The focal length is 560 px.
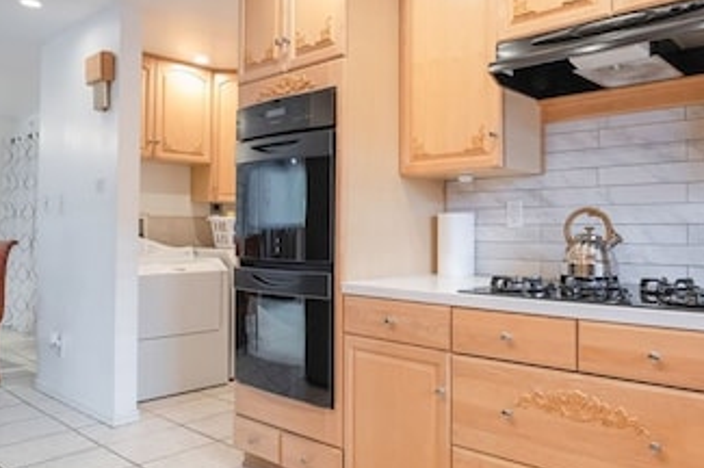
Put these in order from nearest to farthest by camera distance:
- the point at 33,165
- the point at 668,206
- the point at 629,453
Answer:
the point at 629,453, the point at 668,206, the point at 33,165

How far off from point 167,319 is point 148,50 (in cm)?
192

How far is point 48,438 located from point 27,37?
2701 millimetres

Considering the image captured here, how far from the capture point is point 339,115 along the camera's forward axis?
223 cm

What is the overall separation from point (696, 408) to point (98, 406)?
10.9 feet

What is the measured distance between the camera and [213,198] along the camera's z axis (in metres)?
4.81

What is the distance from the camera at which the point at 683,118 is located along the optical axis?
1790 millimetres

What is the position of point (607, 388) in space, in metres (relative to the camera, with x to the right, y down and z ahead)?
(0.71, 0.43, 1.42)

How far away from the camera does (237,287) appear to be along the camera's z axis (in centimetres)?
273

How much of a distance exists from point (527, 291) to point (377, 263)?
2.47 feet

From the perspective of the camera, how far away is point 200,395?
160 inches

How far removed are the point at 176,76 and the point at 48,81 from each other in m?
0.78

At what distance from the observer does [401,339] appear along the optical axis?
1997 mm

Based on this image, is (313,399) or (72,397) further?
(72,397)

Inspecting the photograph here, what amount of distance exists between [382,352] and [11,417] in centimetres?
274

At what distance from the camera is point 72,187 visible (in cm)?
395

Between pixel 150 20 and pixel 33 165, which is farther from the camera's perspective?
pixel 33 165

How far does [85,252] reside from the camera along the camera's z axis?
3.78 meters

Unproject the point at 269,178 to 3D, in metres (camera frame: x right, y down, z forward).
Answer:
(-0.32, -0.24, 2.54)

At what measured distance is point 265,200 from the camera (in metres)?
2.56

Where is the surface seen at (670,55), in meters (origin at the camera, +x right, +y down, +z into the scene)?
(1.02, -0.57, 1.57)

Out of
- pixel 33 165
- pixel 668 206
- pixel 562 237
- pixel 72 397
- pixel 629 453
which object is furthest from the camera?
pixel 33 165

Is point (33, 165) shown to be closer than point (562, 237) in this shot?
No
